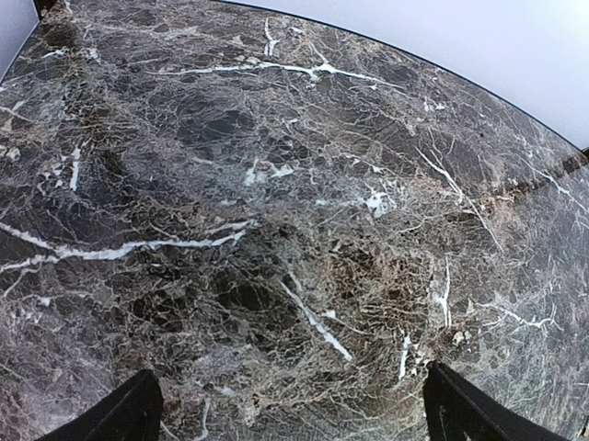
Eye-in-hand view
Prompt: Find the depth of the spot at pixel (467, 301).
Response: I'd say 28.3 cm.

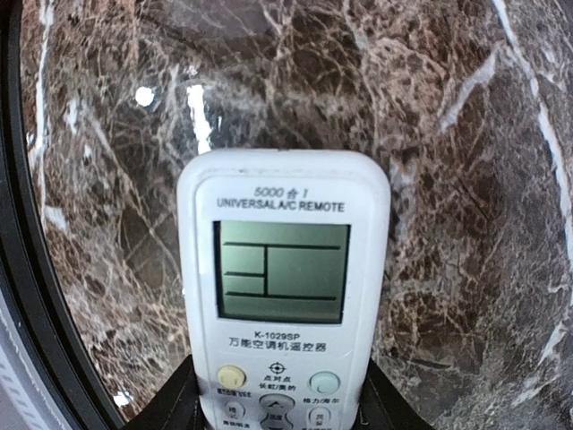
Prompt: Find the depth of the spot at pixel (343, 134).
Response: I'd say 8.3 cm.

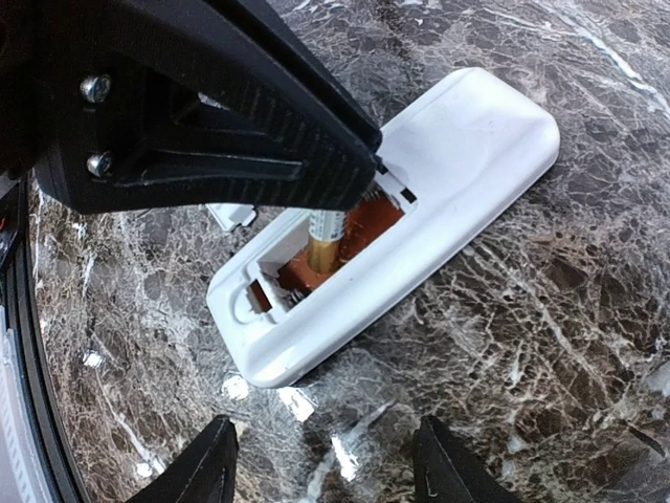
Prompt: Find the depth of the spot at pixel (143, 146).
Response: I'd say 8.1 cm.

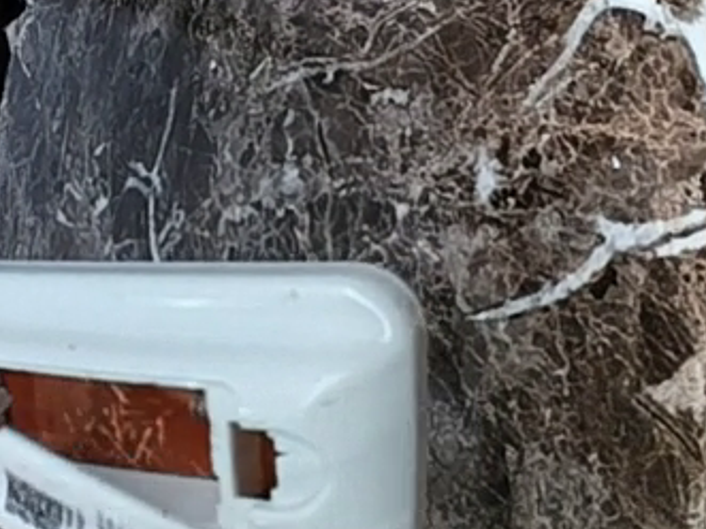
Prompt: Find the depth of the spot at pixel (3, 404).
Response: I'd say 11.1 cm.

